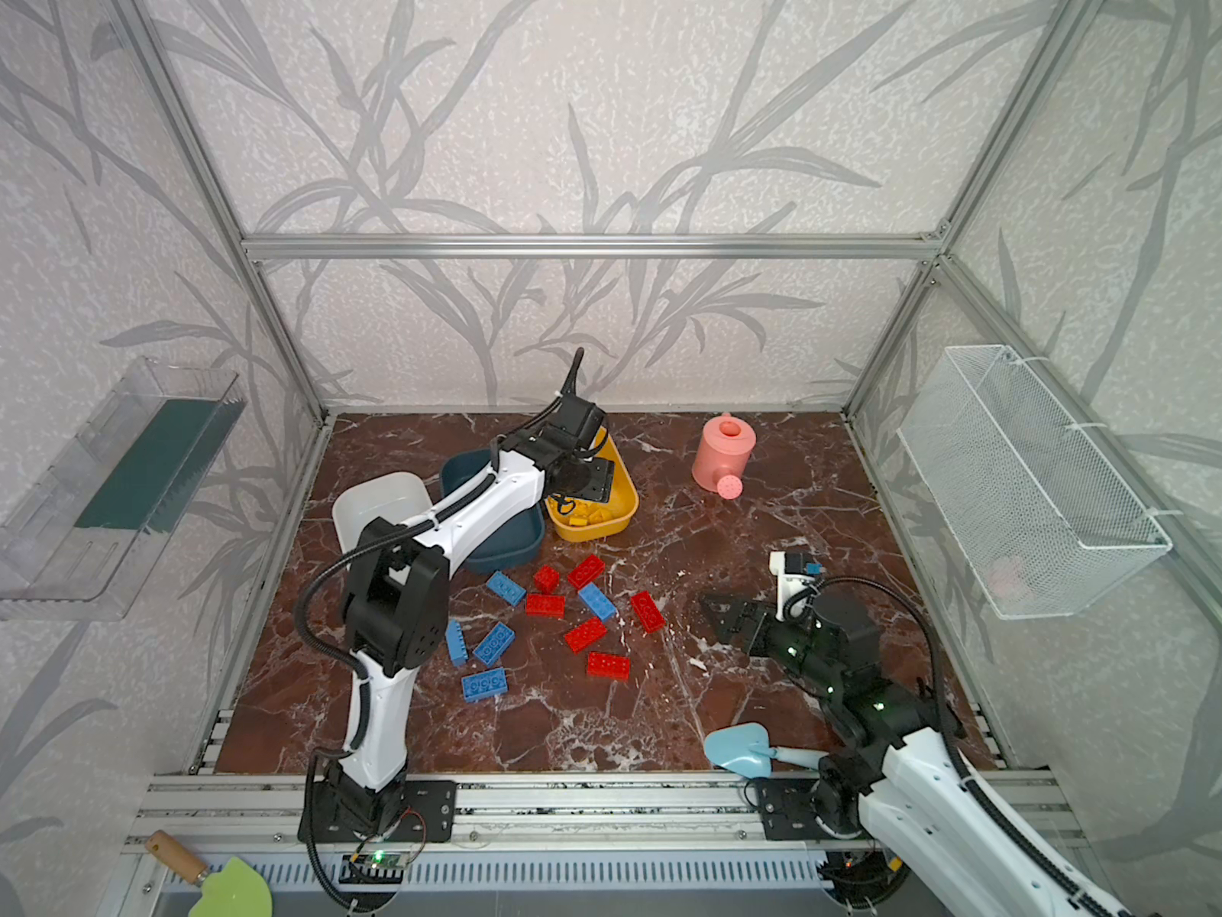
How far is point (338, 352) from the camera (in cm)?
115.5
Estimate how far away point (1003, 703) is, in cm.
86.5
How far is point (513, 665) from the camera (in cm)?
87.6
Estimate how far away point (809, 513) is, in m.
1.063
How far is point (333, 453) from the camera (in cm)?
115.9
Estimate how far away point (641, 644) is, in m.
0.901
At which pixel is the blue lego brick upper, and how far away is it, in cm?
(509, 588), 95.9 cm
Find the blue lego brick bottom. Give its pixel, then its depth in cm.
(476, 687), 84.2 cm
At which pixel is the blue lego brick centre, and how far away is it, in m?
(602, 605), 0.926 m
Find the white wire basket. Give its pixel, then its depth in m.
(1036, 535), 0.778 m
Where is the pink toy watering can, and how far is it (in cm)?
(726, 439), 102.2 cm
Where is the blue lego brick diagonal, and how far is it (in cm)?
(495, 643), 88.3 cm
